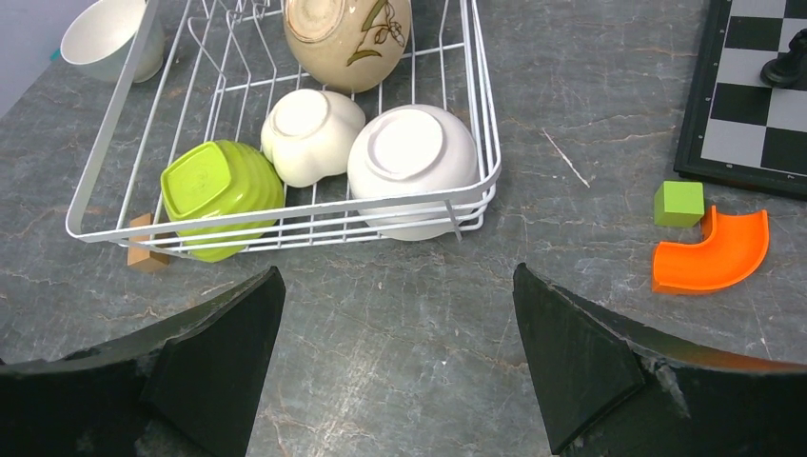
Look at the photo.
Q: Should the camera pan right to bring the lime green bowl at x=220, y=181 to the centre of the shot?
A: no
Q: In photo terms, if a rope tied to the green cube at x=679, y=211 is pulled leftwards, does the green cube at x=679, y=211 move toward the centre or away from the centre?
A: toward the centre
